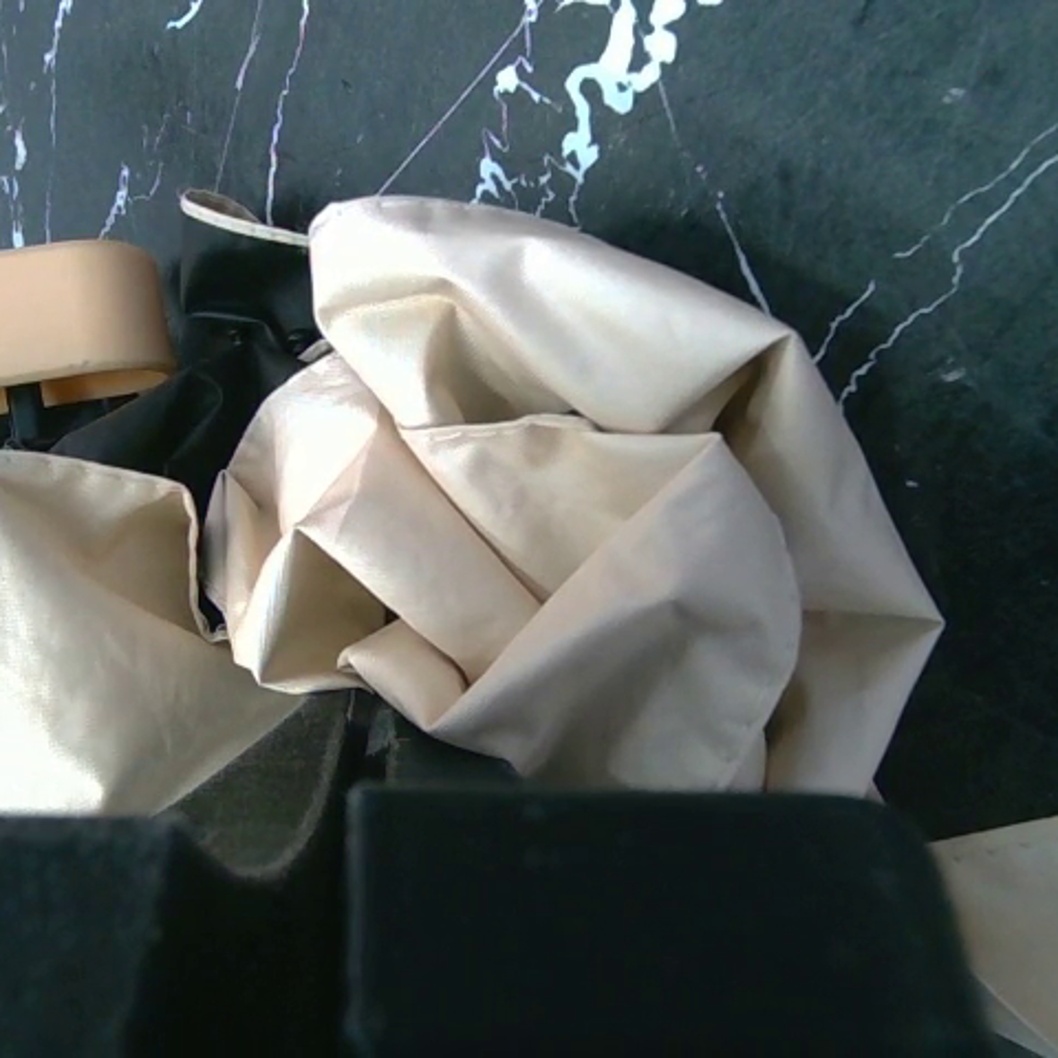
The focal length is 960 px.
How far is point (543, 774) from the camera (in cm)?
9.4
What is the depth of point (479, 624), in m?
0.099
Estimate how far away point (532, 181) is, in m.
0.116
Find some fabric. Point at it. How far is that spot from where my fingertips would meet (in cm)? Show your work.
Where the fingertips would meet: pixel (380, 652), depth ≈ 14.9 cm
Fabric: pixel (556, 474), depth ≈ 9.4 cm
Forward = object depth − fingertip depth = 9.4 − 14.9 = -5.5 cm
Right of the fingertips ≈ 2.0 cm
Down from the fingertips ≈ -2.4 cm
Distance = √(forward² + right² + down²) = √((-5.5)² + 2.0² + (-2.4)²) = 6.3 cm
